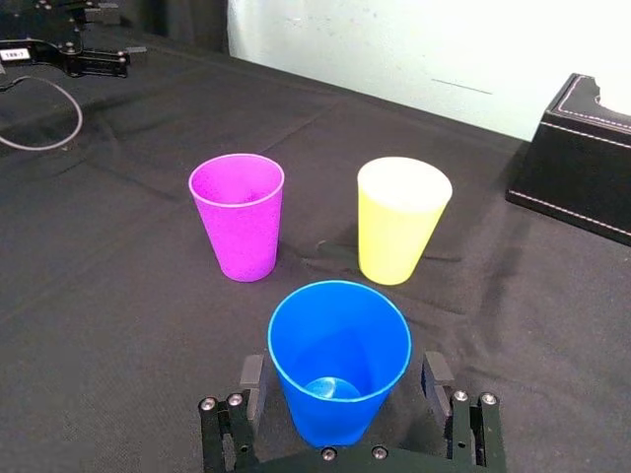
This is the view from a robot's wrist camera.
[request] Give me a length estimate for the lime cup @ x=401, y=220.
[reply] I make the lime cup @ x=401, y=220 about 9.5 centimetres.
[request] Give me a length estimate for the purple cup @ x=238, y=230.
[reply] I make the purple cup @ x=238, y=230 about 9.5 centimetres.
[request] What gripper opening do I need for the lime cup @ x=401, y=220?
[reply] About 5.4 centimetres, judging by the image.
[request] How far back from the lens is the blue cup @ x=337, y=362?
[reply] 23.4 centimetres from the camera.
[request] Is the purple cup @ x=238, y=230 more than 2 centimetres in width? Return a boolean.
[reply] true
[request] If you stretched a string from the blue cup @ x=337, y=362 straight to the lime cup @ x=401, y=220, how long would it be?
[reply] 9.7 centimetres
